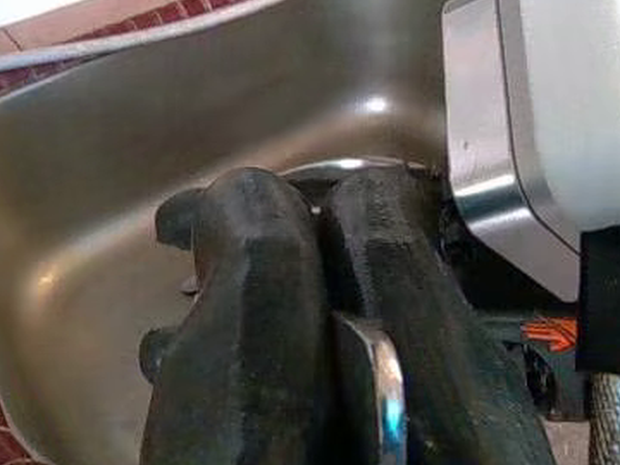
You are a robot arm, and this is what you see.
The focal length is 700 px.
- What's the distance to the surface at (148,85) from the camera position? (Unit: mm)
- It's roughly 476 mm from the lens.
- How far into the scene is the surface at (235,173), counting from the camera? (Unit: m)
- Approximately 0.106 m.
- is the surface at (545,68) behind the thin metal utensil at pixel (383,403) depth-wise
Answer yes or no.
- yes
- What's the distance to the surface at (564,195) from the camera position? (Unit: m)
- 0.088 m or so.
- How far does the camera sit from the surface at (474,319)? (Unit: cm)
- 7.4 cm from the camera.
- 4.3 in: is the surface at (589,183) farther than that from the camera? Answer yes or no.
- no
